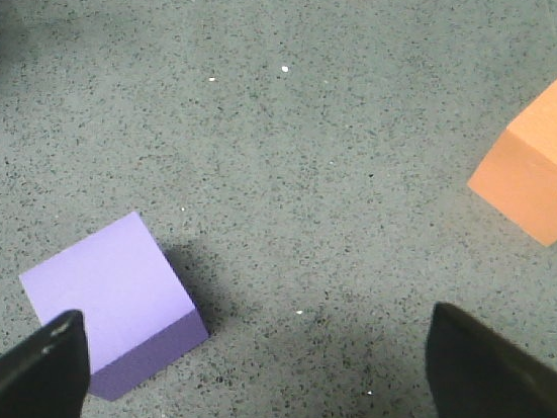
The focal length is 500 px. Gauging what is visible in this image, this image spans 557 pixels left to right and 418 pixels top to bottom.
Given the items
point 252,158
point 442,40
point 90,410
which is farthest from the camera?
point 442,40

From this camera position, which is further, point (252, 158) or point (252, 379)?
point (252, 158)

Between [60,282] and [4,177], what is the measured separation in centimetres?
13.1

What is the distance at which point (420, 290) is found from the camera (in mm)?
291

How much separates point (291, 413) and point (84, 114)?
9.29 inches

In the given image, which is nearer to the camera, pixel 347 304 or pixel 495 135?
pixel 347 304

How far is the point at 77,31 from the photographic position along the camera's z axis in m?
0.375

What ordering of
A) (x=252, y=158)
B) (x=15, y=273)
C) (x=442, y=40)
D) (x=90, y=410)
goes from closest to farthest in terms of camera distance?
(x=90, y=410), (x=15, y=273), (x=252, y=158), (x=442, y=40)

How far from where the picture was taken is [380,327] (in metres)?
0.281

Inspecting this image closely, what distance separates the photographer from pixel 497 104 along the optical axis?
0.353 metres

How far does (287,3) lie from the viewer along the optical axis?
0.392 metres

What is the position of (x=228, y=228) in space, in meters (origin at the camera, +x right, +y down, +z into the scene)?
(-0.031, 0.012, 0.306)

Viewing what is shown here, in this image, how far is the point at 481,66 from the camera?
368 mm

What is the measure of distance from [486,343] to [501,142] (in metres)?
0.210

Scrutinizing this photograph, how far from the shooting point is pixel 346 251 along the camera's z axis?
0.301 metres

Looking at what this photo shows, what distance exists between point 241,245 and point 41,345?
8.23 inches

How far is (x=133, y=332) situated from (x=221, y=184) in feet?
0.414

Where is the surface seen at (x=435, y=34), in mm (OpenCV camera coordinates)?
(117, -130, 381)

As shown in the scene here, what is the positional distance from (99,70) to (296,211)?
18.0cm

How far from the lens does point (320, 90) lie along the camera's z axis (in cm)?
35.5

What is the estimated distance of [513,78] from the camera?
14.29 inches

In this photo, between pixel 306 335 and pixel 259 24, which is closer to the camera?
pixel 306 335

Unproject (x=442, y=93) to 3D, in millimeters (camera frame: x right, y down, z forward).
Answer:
(115, -81, 356)
